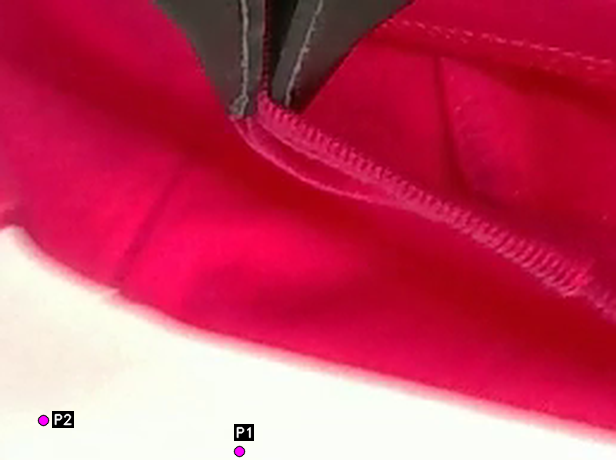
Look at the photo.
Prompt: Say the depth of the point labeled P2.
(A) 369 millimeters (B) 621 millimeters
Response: (A)

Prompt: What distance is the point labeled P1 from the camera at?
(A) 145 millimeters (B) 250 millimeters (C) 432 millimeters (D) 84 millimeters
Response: (C)

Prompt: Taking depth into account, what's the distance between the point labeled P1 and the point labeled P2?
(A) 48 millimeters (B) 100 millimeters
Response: (B)

